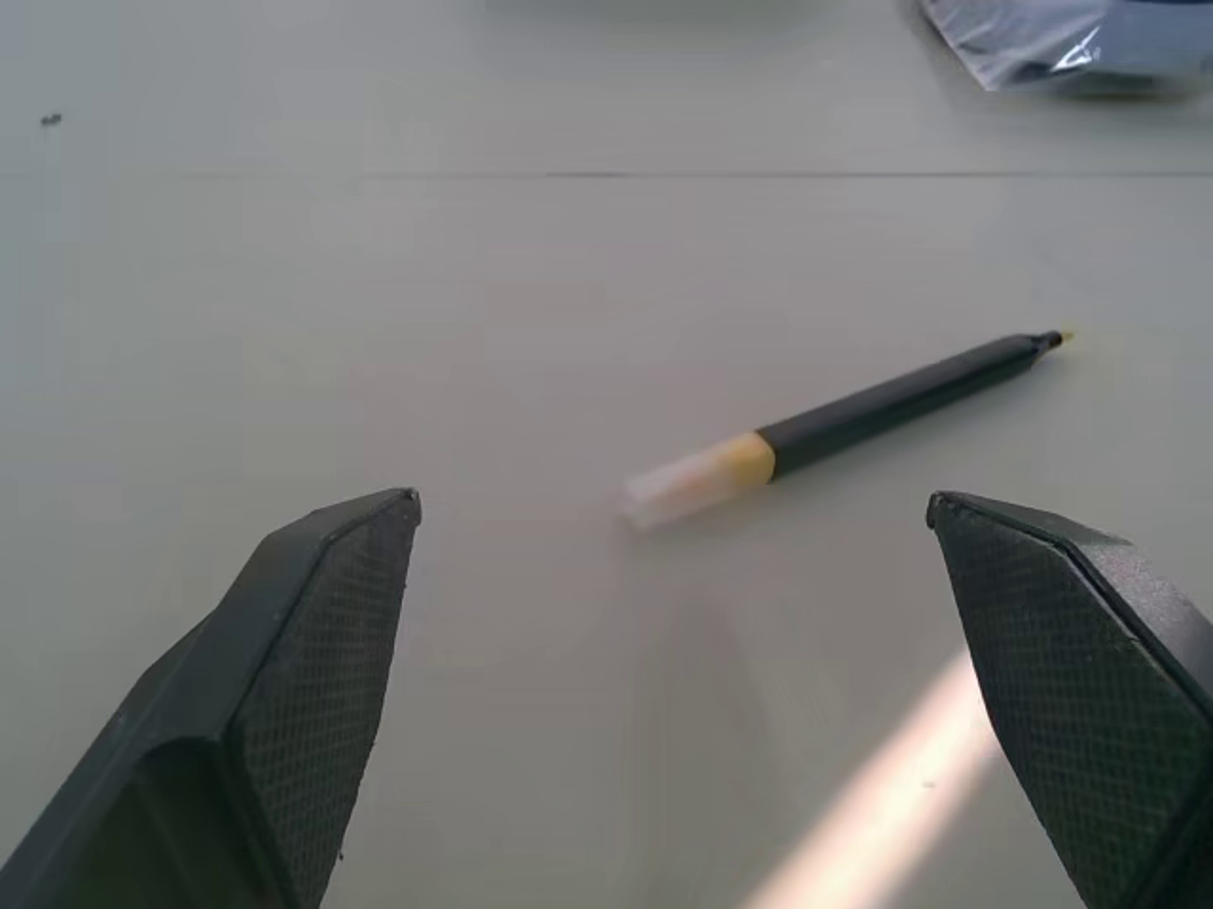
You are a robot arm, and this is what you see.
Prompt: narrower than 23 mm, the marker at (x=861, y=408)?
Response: Yep.

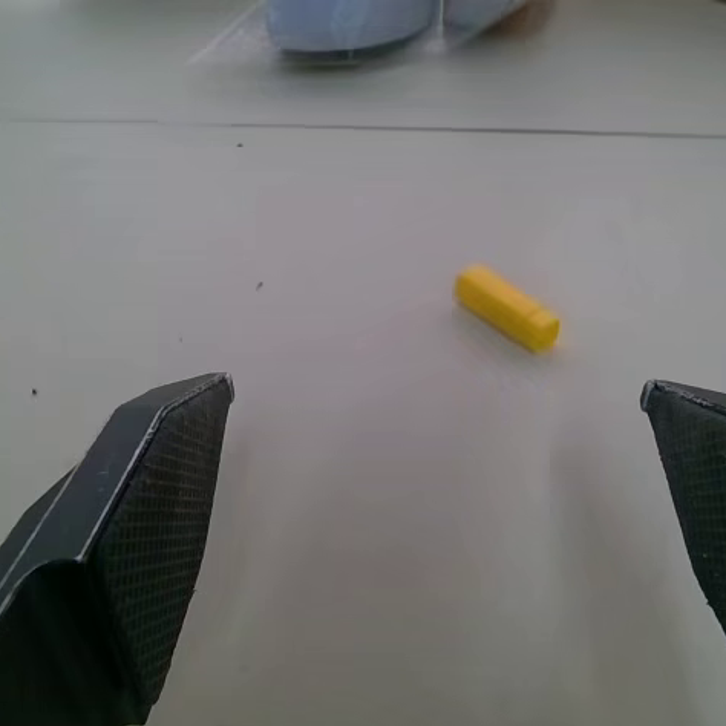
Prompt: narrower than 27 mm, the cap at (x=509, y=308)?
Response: Yep.

